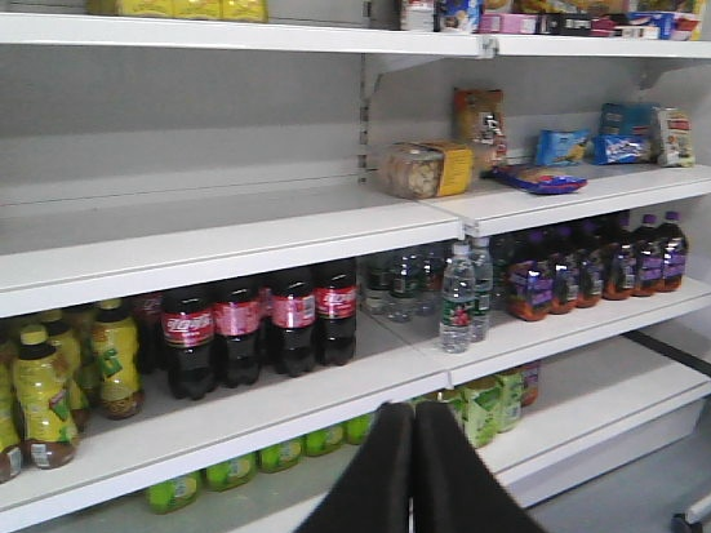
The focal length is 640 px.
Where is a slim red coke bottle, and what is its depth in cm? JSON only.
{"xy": [187, 323], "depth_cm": 102.1}
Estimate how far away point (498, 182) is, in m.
1.382
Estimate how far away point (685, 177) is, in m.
1.498
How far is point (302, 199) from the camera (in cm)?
118.2
